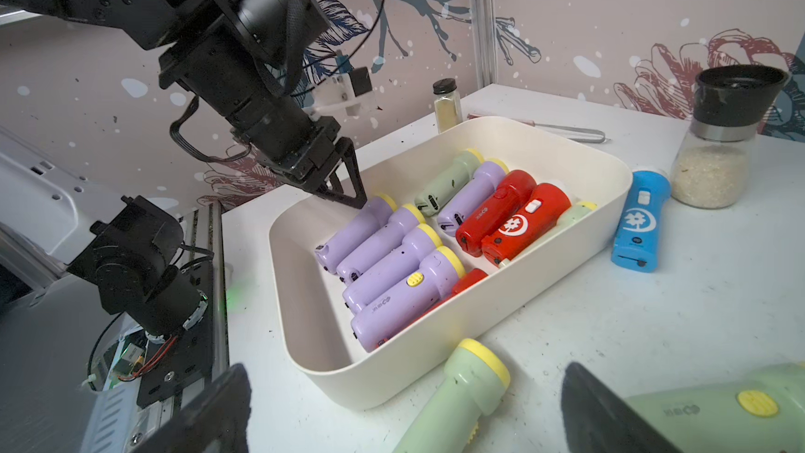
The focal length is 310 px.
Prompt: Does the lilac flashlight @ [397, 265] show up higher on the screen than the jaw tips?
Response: yes

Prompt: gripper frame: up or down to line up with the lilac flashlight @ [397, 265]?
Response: down

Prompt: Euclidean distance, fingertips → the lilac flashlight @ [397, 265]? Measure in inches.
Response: around 9.6 inches

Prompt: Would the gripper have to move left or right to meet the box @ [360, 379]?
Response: left

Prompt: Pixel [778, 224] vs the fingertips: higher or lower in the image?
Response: higher

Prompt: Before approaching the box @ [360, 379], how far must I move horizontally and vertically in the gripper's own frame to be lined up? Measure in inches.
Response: left 1.4 inches / down 4.9 inches

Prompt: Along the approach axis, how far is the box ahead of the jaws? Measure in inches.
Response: around 3.5 inches

